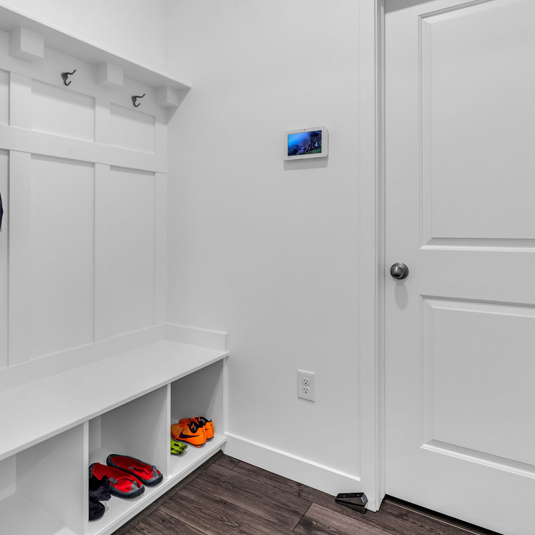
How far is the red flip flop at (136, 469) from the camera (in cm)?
172.6
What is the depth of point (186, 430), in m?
1.955
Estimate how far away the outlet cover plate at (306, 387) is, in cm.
182.6
